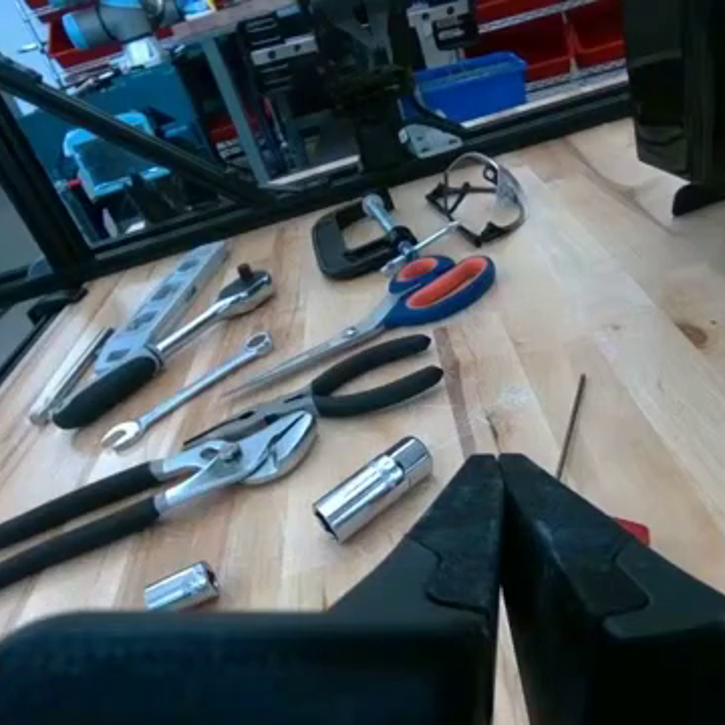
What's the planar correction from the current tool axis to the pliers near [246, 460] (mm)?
left by 110, then down by 110
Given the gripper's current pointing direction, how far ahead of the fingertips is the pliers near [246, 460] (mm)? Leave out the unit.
207
